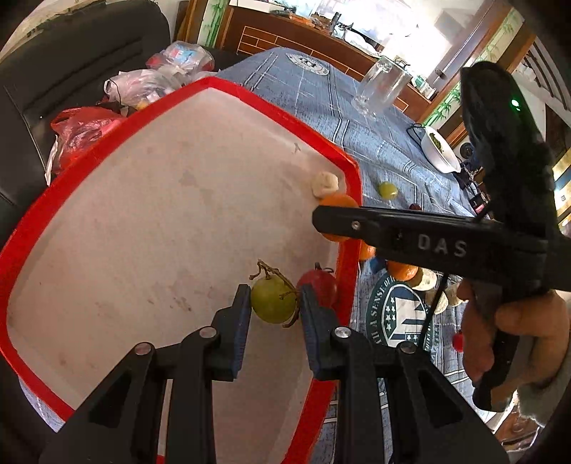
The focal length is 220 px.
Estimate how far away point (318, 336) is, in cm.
8.0
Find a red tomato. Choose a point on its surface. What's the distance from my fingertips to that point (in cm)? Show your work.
Where the fingertips would meet: at (274, 291), depth ≈ 13.1 cm
Red tomato: at (324, 284), depth ≈ 13.8 cm
Forward = object depth - fingertip depth = 13.8 - 13.1 = 0.7 cm
Right of the fingertips ≈ 3.2 cm
Down from the fingertips ≈ -0.2 cm
Total distance = √(forward² + right² + down²) = √(0.7² + 3.2² + (-0.2)²) = 3.3 cm
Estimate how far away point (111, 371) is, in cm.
5.0
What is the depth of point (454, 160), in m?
0.439
